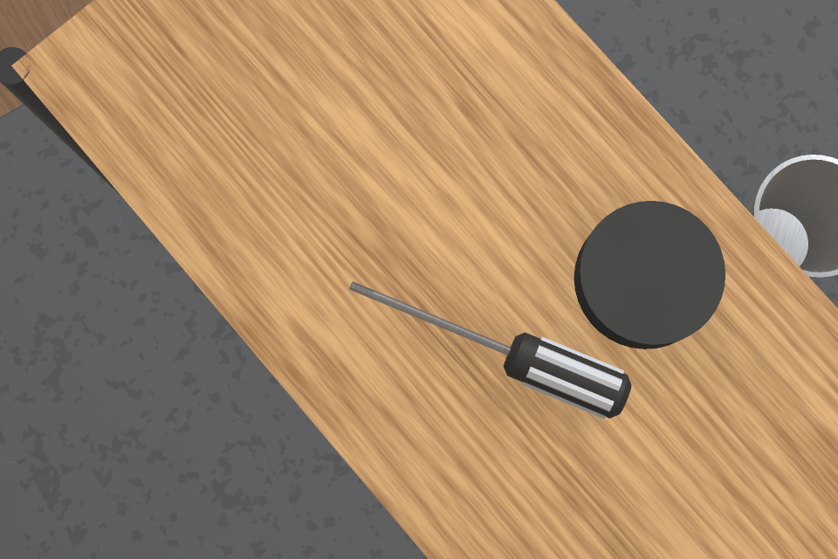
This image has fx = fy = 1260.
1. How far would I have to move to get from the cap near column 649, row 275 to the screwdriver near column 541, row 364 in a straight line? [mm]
58 mm.
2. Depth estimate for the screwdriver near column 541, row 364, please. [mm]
516 mm.
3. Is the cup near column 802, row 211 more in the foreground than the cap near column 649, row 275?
No.
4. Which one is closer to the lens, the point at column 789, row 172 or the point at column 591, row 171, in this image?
The point at column 591, row 171.
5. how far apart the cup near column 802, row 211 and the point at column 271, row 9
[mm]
433 mm.
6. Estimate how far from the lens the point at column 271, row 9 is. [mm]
559 mm.
